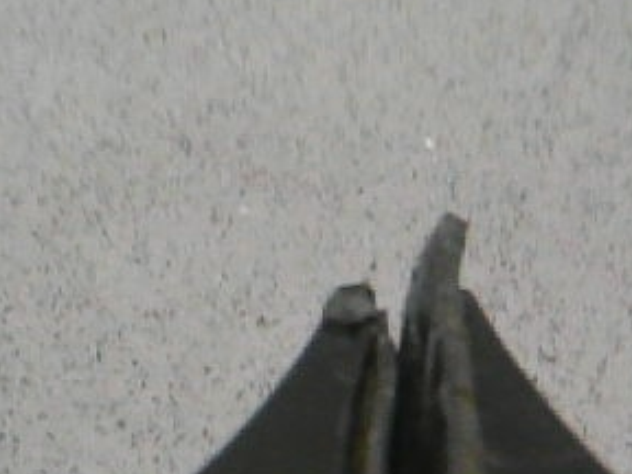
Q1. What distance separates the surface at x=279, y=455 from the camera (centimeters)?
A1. That's 8.6 centimeters.

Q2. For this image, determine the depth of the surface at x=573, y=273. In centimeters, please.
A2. About 35.3 centimeters from the camera.

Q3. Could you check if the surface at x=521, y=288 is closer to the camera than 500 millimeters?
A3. Yes

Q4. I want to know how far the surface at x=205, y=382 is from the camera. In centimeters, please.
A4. Approximately 33.1 centimeters.

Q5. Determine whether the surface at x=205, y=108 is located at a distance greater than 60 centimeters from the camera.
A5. No

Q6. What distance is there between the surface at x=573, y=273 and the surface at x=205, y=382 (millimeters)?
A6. I'd say 123 millimeters.

